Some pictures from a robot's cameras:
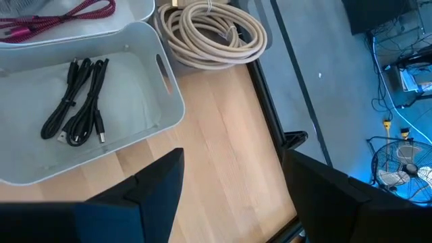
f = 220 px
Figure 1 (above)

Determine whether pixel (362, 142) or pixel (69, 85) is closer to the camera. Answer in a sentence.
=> Of pixel (362, 142) and pixel (69, 85), the camera is closer to pixel (69, 85).
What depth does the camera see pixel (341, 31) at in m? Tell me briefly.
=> Pixel (341, 31) has a depth from the camera of 2.31 meters.
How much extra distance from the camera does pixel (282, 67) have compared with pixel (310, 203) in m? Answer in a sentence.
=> Measured from the camera, pixel (282, 67) sits behind pixel (310, 203) by 1.71 meters.
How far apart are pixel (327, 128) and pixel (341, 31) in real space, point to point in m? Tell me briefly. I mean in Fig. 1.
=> As the crow flies, pixel (327, 128) to pixel (341, 31) is 1.11 meters.
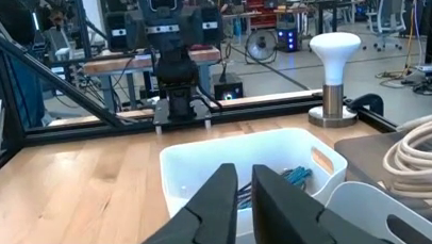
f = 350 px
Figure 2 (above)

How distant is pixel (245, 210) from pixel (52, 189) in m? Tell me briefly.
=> Between pixel (52, 189) and pixel (245, 210), the distance is 0.35 meters.
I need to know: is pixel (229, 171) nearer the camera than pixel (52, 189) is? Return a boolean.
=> true
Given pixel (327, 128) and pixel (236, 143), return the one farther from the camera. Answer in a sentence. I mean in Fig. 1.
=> Of pixel (327, 128) and pixel (236, 143), the more remote from the camera is pixel (327, 128).
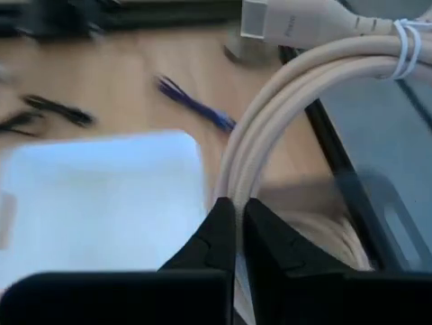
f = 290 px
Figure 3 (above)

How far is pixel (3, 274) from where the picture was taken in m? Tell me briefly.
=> The range from the camera to pixel (3, 274) is 0.25 meters.
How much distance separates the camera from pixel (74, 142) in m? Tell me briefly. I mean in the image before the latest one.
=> The z-distance from the camera to pixel (74, 142) is 0.73 meters.
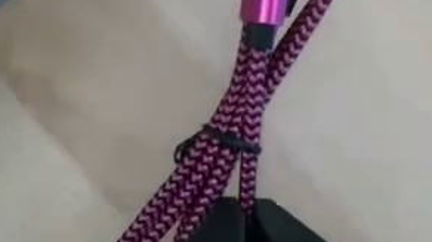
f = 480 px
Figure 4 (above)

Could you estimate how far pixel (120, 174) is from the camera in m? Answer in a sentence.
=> The estimated depth of pixel (120, 174) from the camera is 0.14 meters.
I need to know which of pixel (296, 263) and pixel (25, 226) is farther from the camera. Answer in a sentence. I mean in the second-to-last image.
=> Between pixel (296, 263) and pixel (25, 226), the object deeper in the scene is pixel (25, 226).
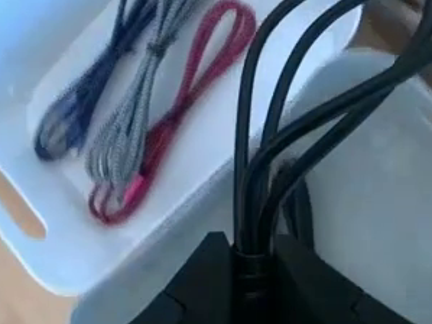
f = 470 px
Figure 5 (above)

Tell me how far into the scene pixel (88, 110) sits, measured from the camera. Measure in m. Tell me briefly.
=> The camera's distance to pixel (88, 110) comes out to 0.29 meters.
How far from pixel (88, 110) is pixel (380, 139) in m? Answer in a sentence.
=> In the real scene, pixel (380, 139) and pixel (88, 110) are separated by 0.17 meters, point to point.
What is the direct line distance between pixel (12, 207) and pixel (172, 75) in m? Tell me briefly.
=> distance from pixel (12, 207) to pixel (172, 75) is roughly 0.14 meters
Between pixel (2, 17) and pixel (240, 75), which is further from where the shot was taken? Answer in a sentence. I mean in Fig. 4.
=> In terms of distance to the camera, between pixel (240, 75) and pixel (2, 17) the larger belongs to pixel (2, 17).
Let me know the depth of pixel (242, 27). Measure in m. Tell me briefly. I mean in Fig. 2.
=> The depth of pixel (242, 27) is 4.61 meters.
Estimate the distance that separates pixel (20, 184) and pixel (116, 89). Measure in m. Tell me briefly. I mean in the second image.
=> Between pixel (20, 184) and pixel (116, 89), the distance is 1.60 meters.
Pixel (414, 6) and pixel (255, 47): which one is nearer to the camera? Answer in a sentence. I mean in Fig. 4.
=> In the depth comparison of pixel (414, 6) and pixel (255, 47), the closer one is pixel (255, 47).
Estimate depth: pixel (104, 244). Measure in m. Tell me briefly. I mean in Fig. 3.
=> The distance from the camera to pixel (104, 244) is 0.33 meters.
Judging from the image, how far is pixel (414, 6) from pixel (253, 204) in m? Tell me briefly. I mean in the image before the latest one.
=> The distance of pixel (414, 6) from pixel (253, 204) is about 0.09 meters.
